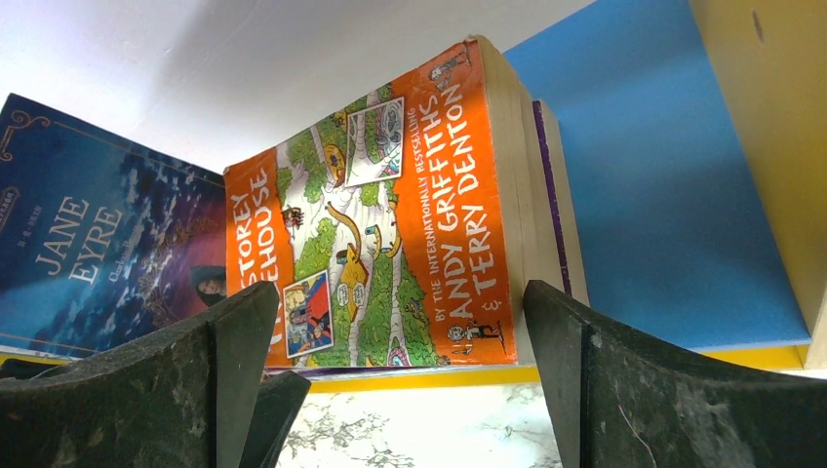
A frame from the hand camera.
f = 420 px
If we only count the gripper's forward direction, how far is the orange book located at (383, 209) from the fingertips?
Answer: Approximately 5.0 centimeters
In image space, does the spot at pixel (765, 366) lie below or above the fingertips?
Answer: Below
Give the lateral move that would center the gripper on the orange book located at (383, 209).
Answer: Left by 0.7 centimeters
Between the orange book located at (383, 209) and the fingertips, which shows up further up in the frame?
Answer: The orange book located at (383, 209)
